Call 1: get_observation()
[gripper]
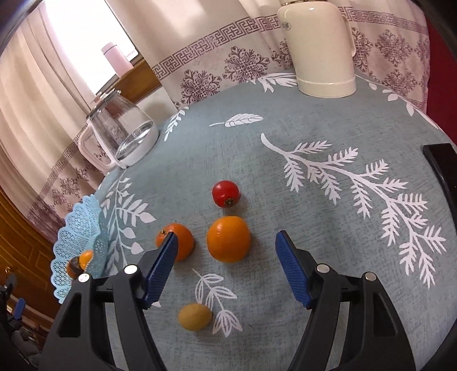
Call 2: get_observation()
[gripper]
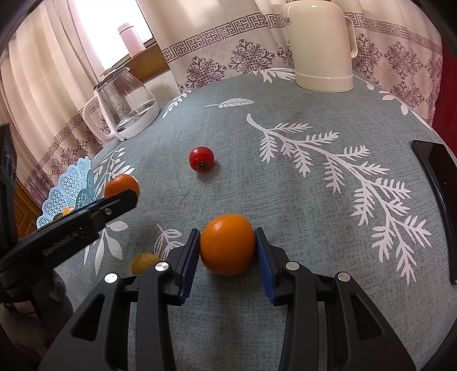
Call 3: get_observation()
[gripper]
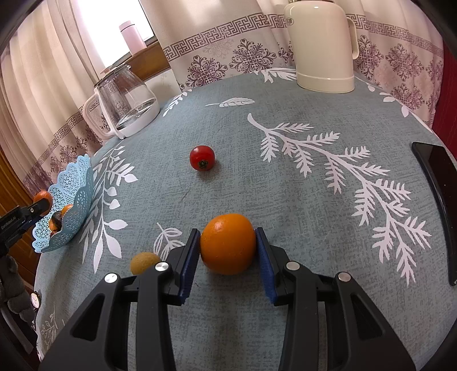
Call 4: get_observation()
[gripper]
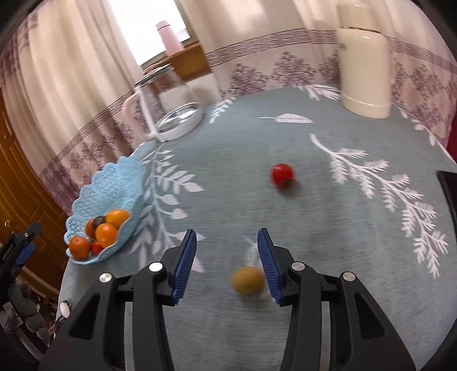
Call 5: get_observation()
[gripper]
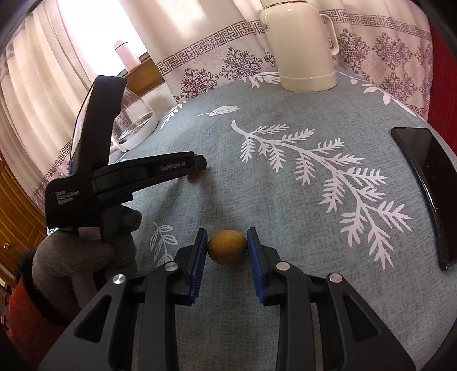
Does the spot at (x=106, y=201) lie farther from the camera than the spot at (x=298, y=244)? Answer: No.
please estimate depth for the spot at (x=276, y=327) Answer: Roughly 82 mm from the viewpoint.
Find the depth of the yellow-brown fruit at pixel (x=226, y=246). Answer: Roughly 110 mm from the viewpoint.
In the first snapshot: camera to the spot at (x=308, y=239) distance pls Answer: Around 132 mm.
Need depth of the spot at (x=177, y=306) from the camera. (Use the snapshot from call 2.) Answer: Close to 107 mm.
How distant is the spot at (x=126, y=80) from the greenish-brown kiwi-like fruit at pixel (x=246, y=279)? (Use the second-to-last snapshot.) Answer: That's roughly 730 mm.
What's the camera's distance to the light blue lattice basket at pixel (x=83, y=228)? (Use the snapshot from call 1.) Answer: Estimated at 279 mm.
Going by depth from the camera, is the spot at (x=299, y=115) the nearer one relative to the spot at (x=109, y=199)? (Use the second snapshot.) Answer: No.
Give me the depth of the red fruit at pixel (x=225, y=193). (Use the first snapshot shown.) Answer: 178 mm or so.
